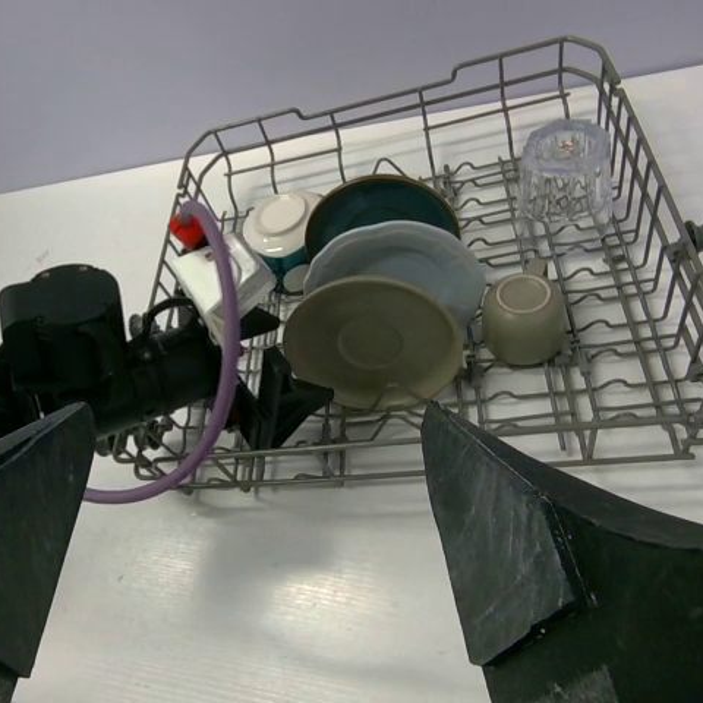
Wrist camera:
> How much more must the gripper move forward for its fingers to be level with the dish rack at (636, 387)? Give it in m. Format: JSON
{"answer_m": 0.180}
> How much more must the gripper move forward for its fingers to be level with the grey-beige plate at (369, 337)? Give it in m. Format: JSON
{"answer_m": 0.226}
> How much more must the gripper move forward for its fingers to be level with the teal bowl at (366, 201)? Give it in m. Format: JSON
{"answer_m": 0.344}
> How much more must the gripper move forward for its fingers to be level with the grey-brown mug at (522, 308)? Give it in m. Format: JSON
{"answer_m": 0.227}
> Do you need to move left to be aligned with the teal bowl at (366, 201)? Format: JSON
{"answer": false}
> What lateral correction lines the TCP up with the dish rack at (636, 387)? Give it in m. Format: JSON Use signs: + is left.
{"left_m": -0.282}
